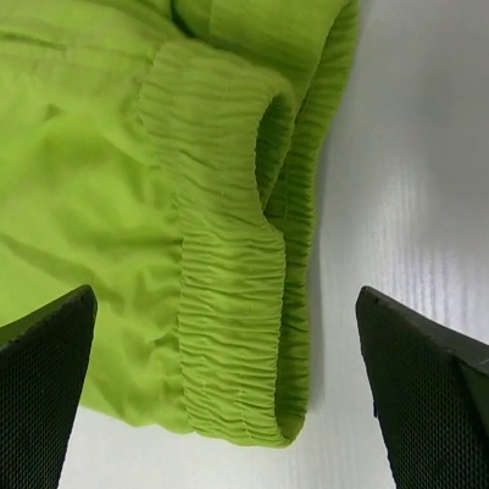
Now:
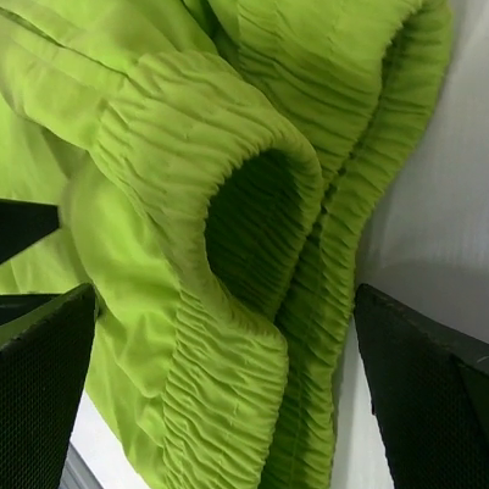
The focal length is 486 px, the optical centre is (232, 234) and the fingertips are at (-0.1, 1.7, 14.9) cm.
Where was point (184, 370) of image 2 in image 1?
[195, 297]
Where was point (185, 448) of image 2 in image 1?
[207, 360]
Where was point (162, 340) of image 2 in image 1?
[164, 285]
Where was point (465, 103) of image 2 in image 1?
[368, 66]
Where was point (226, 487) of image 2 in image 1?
[251, 372]
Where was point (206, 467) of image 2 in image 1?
[230, 365]
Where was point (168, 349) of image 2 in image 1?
[172, 289]
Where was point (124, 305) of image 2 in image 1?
[119, 267]
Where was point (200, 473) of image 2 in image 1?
[225, 372]
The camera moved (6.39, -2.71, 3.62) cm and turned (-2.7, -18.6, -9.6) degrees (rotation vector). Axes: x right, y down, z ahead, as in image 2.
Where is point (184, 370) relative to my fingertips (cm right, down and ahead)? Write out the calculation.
Match in image 1: (195, 297)
Lens distortion: small
With the camera's turn undone = (195, 297) rotated by (2.7, 18.6, 9.6) degrees = (346, 281)
Parallax in x = 346 - 184 = 162 px
Pixels from centre = 346 - 232 = 114 px
Depth = (focal length * move right - pixels from centre * move ahead) / parallax = (486 * 6.39 - 114 * 3.62) / 162 = (3105.54 - 412.68) / 162 = 2692.86 / 162 = 16.6 cm
Right of the camera = (x - centre x) * depth / focal length = (184 - 232) * 16.6 / 486 = -1.6 cm
Down from the camera = (y - centre y) * depth / focal length = (370 - 234) * 16.6 / 486 = 4.6 cm
Offset = (right, down, depth) - fingertips = (-1.6, 4.6, 16.6) - (-0.1, 1.7, 14.9) = (-1.5, 2.9, 1.7) cm
Is that point where the fingertips would close? no
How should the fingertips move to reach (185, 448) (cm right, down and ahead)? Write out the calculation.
Match in image 1: (207, 360)
Lens distortion: small
With the camera's turn undone = (207, 360) rotated by (2.7, 18.6, 9.6) degrees = (347, 347)
Parallax in x = 347 - 185 = 162 px
Pixels from centre = 347 - 232 = 115 px
Depth = (focal length * move right - pixels from centre * move ahead) / parallax = (486 * 6.39 - 115 * 3.62) / 162 = (3105.54 - 416.3) / 162 = 2689.24 / 162 = 16.6 cm
Right of the camera = (x - centre x) * depth / focal length = (185 - 232) * 16.6 / 486 = -1.6 cm
Down from the camera = (y - centre y) * depth / focal length = (448 - 234) * 16.6 / 486 = 7.3 cm
Offset = (right, down, depth) - fingertips = (-1.6, 7.3, 16.6) - (-0.1, 1.7, 14.9) = (-1.5, 5.6, 1.7) cm
Is that point where the fingertips would close? no
